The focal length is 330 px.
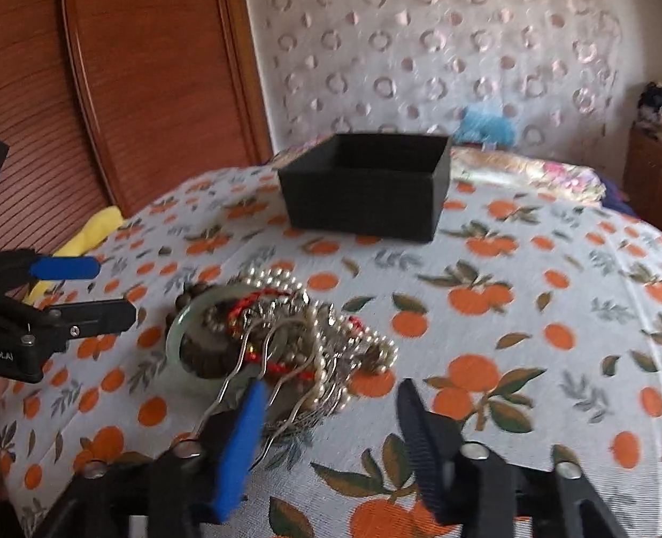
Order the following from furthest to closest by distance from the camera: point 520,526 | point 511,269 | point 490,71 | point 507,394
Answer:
1. point 490,71
2. point 511,269
3. point 507,394
4. point 520,526

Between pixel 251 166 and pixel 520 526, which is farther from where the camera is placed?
pixel 251 166

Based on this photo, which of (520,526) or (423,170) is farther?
(423,170)

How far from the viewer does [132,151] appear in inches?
33.51

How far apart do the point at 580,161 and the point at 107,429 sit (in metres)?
2.322

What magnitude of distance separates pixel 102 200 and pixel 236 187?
27.31 inches

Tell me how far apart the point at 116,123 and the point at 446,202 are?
96.9cm

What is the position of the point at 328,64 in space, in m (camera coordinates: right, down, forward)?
(-0.020, -1.374, 1.903)

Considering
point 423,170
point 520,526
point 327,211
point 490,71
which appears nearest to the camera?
point 520,526

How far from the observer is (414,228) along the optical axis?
0.245 m

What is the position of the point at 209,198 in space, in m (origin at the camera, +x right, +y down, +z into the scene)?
(-0.159, -0.096, 0.409)

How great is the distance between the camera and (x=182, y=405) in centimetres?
15.8

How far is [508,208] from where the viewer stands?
283 millimetres

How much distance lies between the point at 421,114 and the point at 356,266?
2007 mm

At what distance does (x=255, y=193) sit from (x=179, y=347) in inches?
10.01

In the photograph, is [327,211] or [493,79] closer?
[327,211]

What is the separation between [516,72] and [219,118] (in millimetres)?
1671

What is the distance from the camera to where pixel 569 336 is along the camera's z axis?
15.7 cm

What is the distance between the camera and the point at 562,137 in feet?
5.011

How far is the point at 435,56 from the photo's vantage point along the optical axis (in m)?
1.634

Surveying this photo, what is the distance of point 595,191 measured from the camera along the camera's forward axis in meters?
0.941

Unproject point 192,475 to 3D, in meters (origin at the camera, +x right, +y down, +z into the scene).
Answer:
(-0.034, 0.048, 0.062)

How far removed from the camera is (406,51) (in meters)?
1.675
